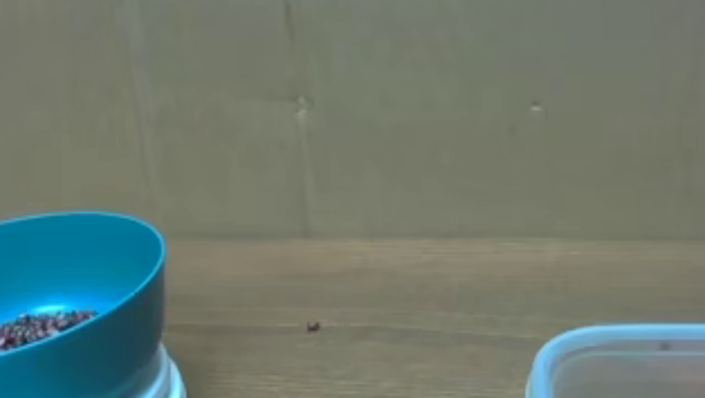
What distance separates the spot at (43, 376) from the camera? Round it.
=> That's 31 cm.
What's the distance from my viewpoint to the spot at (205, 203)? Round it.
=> The camera is 66 cm from the spot at (205, 203).
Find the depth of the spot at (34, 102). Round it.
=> The depth is 66 cm.
